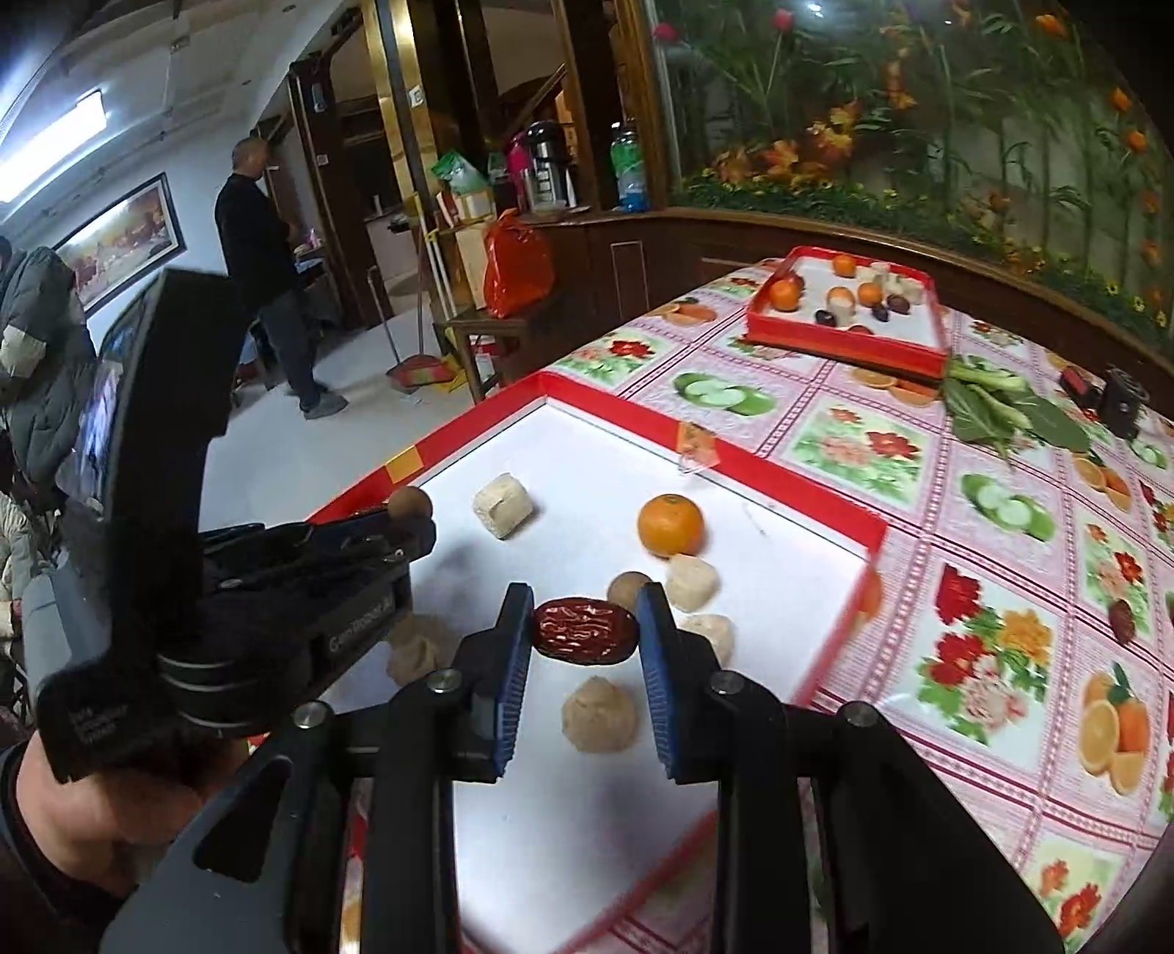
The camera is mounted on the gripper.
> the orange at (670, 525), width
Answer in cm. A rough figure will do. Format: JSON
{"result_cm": 3}
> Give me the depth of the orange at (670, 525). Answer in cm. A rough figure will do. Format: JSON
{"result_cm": 21}
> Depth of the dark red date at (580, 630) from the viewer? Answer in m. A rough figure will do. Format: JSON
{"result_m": 0.11}
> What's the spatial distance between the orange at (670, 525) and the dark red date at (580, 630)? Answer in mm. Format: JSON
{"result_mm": 110}
